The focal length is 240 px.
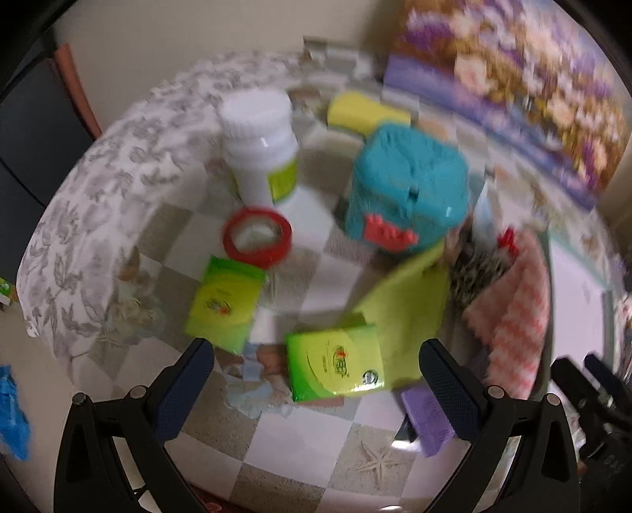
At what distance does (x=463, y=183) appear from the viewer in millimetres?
135

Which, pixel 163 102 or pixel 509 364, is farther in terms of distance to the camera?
pixel 163 102

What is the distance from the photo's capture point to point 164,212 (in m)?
0.212

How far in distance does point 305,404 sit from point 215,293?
0.104m

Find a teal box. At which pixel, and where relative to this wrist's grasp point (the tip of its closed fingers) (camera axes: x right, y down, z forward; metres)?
(407,186), offset (0.055, -0.085, -0.001)

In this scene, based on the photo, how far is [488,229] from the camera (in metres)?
0.186

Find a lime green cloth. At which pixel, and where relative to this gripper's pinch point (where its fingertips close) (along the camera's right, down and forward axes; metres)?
(402, 307), offset (0.071, -0.005, 0.054)

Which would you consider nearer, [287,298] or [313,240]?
[287,298]

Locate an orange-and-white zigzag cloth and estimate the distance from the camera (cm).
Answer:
[514, 316], 13.8 cm

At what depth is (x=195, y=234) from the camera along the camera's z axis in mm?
204

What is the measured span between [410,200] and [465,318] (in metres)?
0.112

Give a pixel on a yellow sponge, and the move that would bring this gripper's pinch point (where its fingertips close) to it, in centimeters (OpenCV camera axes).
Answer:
(363,113), offset (5.8, -22.5, 11.2)

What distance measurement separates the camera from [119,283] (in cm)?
18.3

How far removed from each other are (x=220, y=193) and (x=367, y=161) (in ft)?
0.510

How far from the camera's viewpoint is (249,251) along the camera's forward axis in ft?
0.659

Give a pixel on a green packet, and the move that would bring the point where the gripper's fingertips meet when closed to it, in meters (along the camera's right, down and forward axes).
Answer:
[335, 365], offset (0.014, 0.026, 0.018)

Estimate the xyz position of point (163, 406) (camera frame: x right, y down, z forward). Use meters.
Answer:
(-0.049, 0.044, 0.058)

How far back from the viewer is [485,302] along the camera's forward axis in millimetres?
159

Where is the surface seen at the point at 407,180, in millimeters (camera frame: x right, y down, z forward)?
(55, -54, 130)

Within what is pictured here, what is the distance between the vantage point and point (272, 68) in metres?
0.345

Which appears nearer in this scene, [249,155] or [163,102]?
[249,155]

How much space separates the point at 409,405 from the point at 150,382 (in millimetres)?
208

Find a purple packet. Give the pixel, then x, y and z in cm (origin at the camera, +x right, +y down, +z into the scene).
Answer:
[426,418], at (8.1, 10.6, 13.8)
